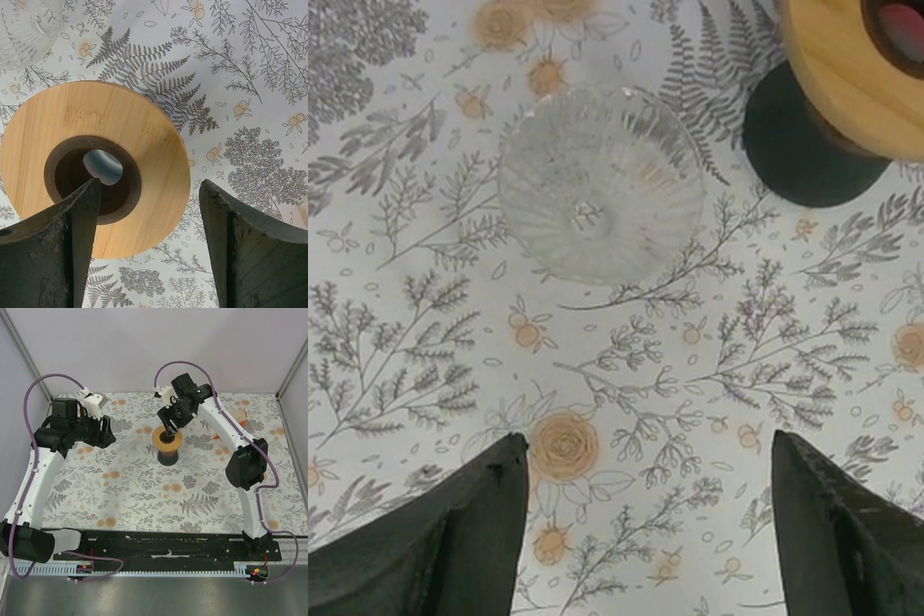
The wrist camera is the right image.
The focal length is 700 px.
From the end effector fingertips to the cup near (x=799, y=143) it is 10.6 inches.
